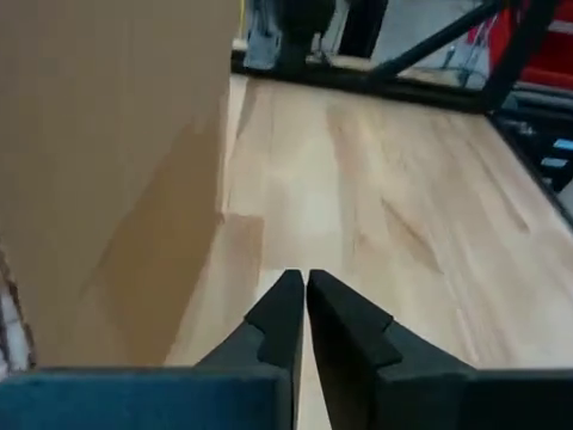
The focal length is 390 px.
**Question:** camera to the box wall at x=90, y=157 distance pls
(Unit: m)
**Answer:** 0.120 metres

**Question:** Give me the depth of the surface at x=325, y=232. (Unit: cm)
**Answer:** 41.0 centimetres

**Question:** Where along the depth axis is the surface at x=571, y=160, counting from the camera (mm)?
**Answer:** 777 millimetres

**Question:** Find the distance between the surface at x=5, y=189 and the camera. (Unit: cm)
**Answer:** 8.5 centimetres

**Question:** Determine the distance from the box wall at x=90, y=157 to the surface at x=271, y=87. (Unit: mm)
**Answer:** 558 millimetres

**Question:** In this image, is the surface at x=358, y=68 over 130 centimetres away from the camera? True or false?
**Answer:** False

